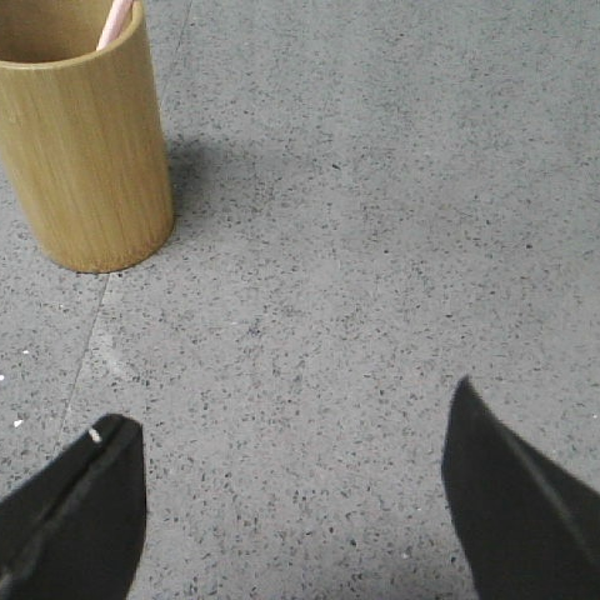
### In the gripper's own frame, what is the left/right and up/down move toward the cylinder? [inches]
3.7 left, 1.6 up

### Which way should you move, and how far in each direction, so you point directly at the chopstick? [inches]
2.9 left, 3.3 up

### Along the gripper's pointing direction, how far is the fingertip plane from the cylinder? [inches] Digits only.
6.7

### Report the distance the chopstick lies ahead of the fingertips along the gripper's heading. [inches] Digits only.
7.6

